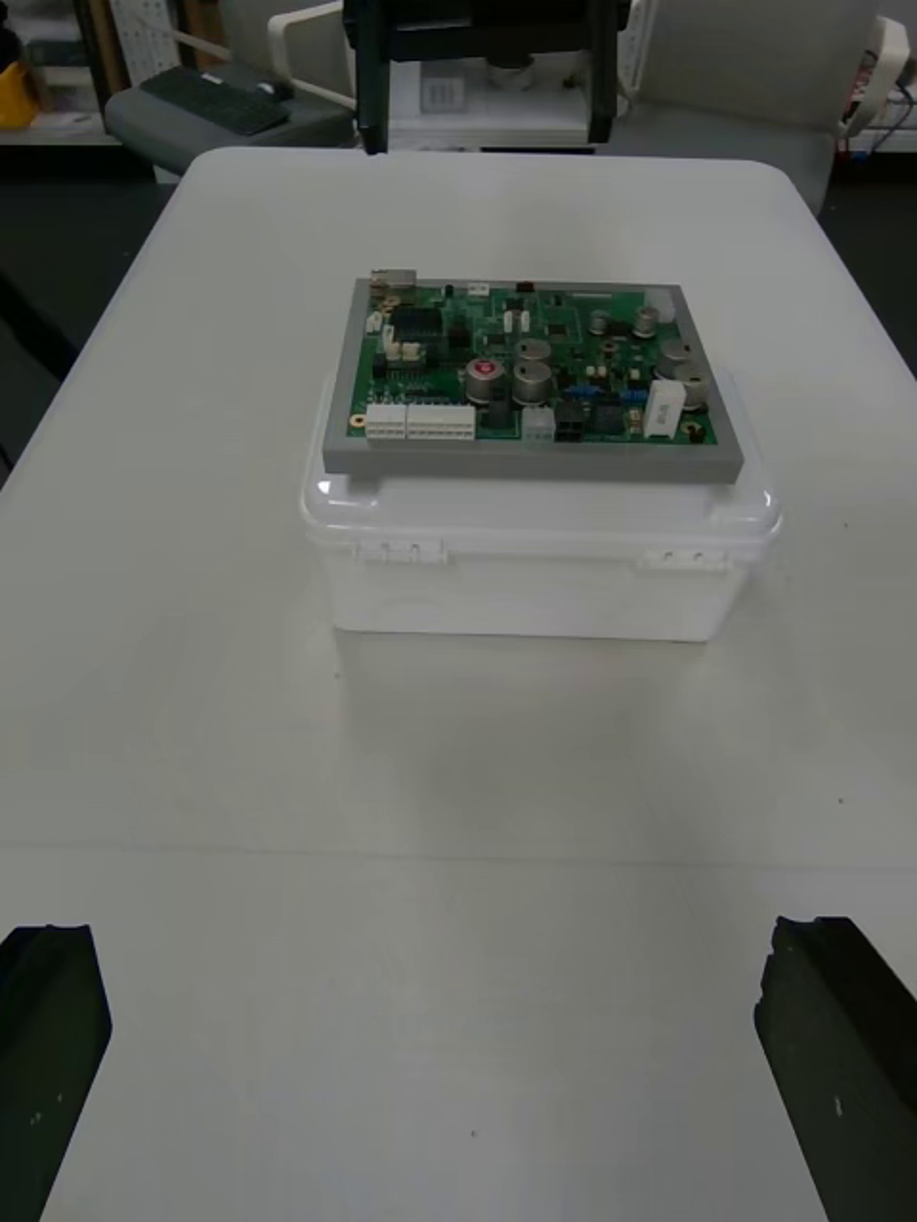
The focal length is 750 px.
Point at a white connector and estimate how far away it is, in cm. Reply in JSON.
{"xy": [421, 422], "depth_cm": 34.6}
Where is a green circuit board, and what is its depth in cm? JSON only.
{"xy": [415, 346], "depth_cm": 39.3}
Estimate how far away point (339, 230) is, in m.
0.805
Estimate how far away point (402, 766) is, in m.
0.402
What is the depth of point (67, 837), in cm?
37.3
